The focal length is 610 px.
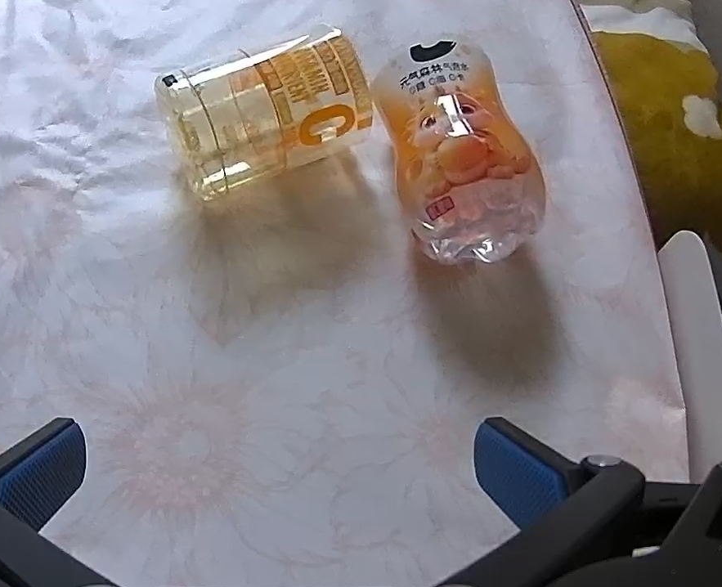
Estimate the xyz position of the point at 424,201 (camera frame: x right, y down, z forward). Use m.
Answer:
(0.024, -0.035, 0.228)

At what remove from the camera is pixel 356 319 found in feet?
0.821

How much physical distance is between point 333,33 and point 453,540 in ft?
0.687

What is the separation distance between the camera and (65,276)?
0.245m

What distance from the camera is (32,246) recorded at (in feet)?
0.819

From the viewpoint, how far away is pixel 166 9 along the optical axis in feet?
1.085

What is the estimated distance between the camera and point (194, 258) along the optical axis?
25.5 centimetres

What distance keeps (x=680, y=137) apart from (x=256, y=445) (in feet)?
1.461

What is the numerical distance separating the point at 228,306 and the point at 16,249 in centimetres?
10.6

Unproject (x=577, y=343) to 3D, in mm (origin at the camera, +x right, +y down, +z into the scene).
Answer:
(94, 21, 251)

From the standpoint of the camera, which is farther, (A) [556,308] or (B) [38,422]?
(A) [556,308]

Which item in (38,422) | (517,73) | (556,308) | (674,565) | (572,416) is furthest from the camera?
(517,73)

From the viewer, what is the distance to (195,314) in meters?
0.244

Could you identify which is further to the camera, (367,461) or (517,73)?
(517,73)

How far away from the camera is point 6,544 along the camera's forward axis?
61mm

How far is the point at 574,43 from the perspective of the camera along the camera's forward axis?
335 millimetres

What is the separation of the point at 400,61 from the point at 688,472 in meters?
0.212

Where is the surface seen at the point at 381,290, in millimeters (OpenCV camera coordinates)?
(9, -1, 257)

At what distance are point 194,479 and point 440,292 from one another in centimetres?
12.6

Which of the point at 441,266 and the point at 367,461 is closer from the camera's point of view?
the point at 367,461

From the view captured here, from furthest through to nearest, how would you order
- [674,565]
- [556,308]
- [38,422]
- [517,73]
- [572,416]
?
[517,73]
[556,308]
[572,416]
[38,422]
[674,565]

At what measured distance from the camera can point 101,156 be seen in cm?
27.6

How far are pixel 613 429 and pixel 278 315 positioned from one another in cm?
14.8
